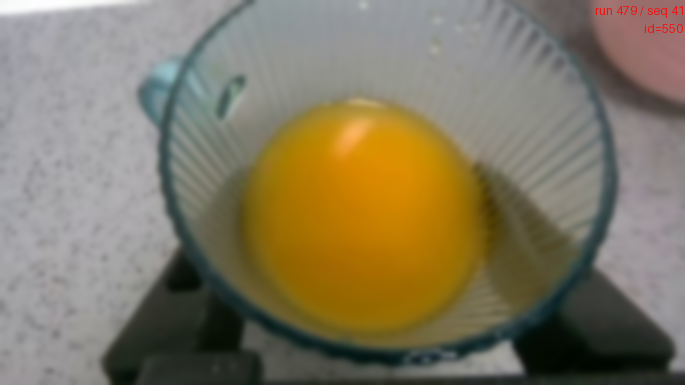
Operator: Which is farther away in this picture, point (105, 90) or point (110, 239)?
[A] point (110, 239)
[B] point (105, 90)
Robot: B
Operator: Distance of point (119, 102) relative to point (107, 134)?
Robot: 0.9 inches.
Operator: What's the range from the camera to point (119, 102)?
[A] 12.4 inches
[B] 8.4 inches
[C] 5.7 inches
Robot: B
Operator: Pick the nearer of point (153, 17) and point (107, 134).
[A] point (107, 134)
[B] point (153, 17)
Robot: A
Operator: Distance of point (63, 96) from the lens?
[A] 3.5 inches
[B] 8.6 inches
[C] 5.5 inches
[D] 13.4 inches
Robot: B
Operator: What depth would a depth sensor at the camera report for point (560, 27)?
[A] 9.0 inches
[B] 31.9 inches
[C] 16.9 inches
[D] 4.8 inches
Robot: A
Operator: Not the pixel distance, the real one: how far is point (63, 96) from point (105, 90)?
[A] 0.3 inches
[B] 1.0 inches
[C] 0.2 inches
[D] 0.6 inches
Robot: B
